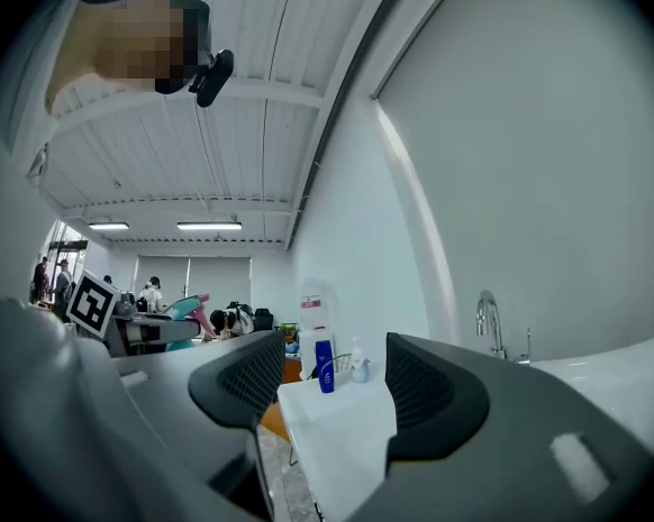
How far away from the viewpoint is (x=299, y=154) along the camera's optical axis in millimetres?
1854

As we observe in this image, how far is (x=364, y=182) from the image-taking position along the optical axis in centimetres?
94.8

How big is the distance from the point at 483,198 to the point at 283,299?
412.7 centimetres

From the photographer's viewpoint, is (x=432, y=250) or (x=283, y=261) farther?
(x=283, y=261)

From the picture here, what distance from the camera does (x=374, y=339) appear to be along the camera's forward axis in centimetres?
86.0

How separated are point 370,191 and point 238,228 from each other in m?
2.56

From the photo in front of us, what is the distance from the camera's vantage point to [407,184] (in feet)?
2.38

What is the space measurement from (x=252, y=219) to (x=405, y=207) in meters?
3.21

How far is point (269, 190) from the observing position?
8.024 feet

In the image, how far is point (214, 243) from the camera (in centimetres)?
402.9

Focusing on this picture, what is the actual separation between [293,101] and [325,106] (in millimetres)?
272

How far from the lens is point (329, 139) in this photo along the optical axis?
1.54 m

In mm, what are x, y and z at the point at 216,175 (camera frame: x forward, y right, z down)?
(1979, -1555, -1164)

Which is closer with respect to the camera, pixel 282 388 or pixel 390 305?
pixel 282 388

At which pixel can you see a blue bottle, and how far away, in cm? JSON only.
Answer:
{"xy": [325, 367], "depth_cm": 50.9}

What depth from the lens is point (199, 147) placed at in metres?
1.49

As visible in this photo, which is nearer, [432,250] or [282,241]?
[432,250]

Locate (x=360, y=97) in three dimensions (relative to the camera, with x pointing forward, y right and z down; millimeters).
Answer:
(942, 233, -1233)
